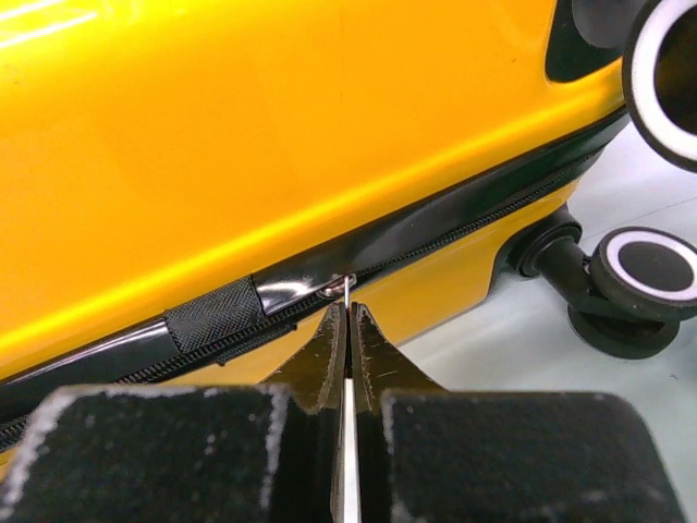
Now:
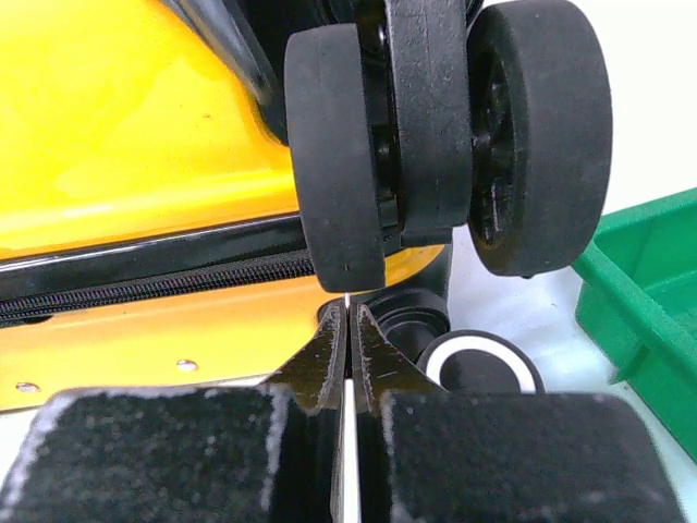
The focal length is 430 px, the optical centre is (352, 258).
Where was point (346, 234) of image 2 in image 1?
moved
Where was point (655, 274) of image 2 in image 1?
out of view
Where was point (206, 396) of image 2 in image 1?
on the gripper
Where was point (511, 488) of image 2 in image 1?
on the gripper
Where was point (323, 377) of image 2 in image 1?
on the gripper
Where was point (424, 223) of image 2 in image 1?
moved
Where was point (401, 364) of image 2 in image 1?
on the gripper
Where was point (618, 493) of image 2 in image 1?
on the gripper
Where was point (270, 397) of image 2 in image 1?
on the gripper
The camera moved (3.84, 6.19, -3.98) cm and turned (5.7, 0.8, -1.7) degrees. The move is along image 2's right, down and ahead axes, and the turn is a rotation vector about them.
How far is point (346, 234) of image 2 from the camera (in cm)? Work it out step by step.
Same point in image 1: it moved, so can't triangulate
Depth ≈ 7.7 cm
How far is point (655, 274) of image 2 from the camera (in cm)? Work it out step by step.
Same point in image 1: out of view, so can't triangulate
Depth ≈ 25.4 cm
